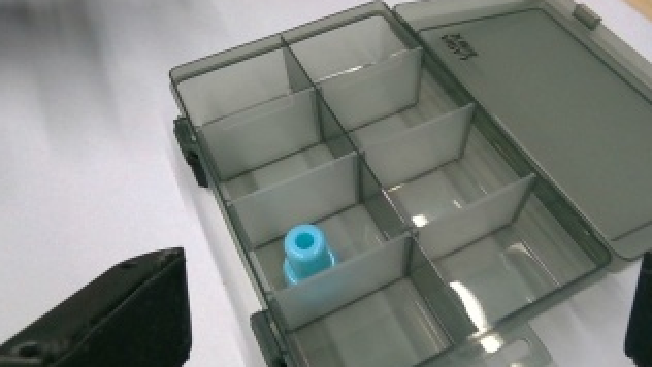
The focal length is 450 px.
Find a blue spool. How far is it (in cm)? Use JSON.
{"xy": [310, 256], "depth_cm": 18.3}
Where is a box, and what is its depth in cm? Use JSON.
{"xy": [454, 128], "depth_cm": 22.7}
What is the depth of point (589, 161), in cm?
24.6
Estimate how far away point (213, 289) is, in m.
0.22
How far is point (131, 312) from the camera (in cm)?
6.8
